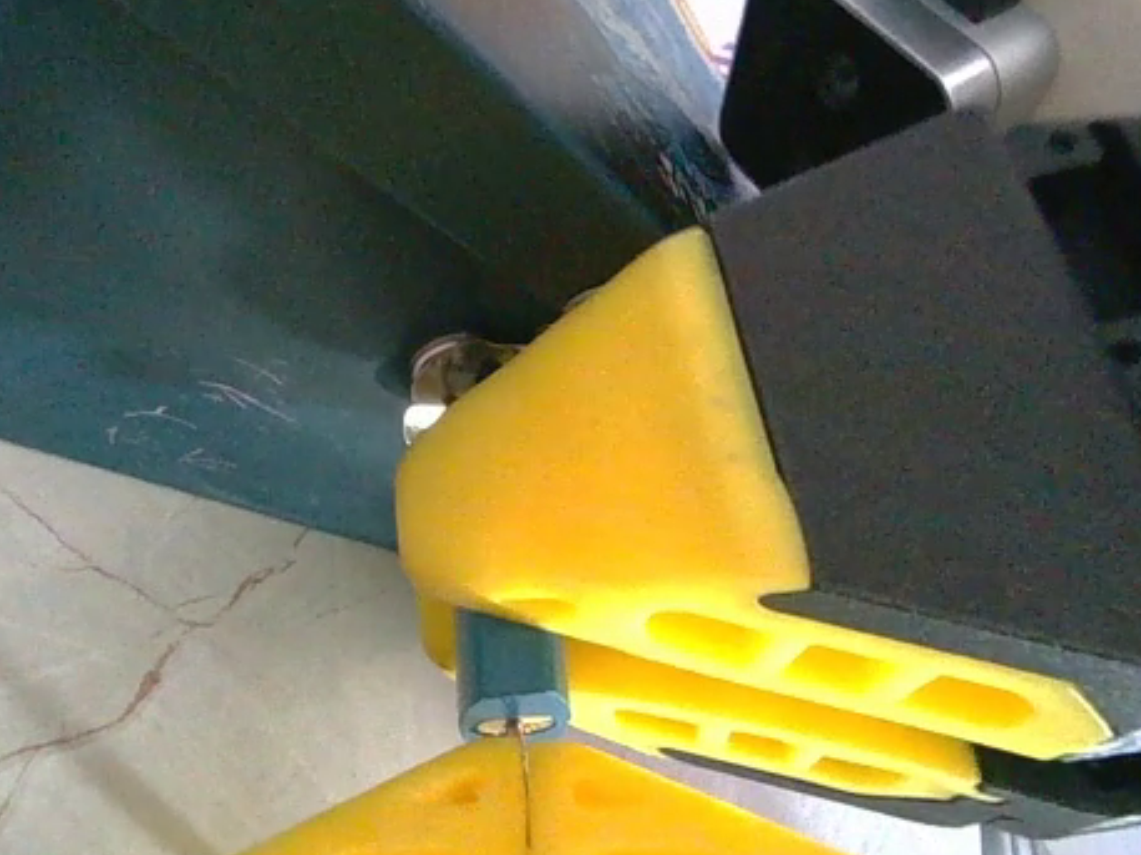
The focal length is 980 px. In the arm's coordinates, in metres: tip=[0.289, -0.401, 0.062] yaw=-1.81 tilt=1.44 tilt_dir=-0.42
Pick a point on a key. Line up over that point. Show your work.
Key: pixel (521, 759)
Where the gripper would land: (529, 797)
Error right in the picture: about -0.009 m
Error up in the picture: about -0.002 m
Picture right, in the arm's axes = (cos(yaw), sin(yaw)) = (cos(-1.81), sin(-1.81)) = (-0.237, -0.972)
Picture up, in the arm's axes = (-sin(yaw), cos(yaw)) = (0.972, -0.237)
Move = error right * picture right + error up * picture up = -0.009 * (-0.237, -0.972) + (-0.002) * (0.972, -0.237) = (0.000, 0.009) m
Target = tip + move = (0.289, -0.401) + (0.000, 0.009) = (0.289, -0.392) m
Distance to move = sqrt(0.000^2 + 0.009^2) = 0.009 m
Lined up before the move (within 0.02 m)? 0.009 < 0.02, so yes
